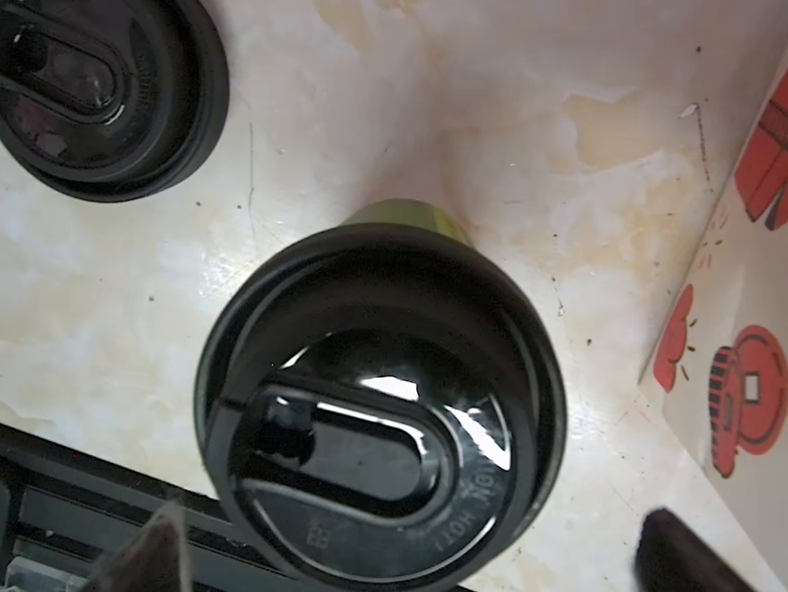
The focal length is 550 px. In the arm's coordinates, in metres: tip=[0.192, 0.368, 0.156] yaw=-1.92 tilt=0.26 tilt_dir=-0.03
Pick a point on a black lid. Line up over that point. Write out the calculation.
Black lid: at (378, 410)
Going straight down, the gripper lands at: (414, 456)
Error right in the image ≈ -0.007 m
Error up in the image ≈ 0.010 m
Image right, in the arm's axes = (cos(yaw), sin(yaw)) = (cos(-1.92), sin(-1.92)) = (-0.342, -0.940)
Image up, in the arm's axes = (-sin(yaw), cos(yaw)) = (0.940, -0.342)
Move = error right × image right + error up × image up = -0.007 × (-0.342, -0.940) + 0.010 × (0.940, -0.342) = (0.012, 0.003) m
Goal = tip + move = (0.192, 0.368) + (0.012, 0.003) = (0.204, 0.371) m
Length of the move = √(0.012² + 0.003²) = 0.012 m
Lined up before the move (within 0.02 m)? 0.012 < 0.02, so yes
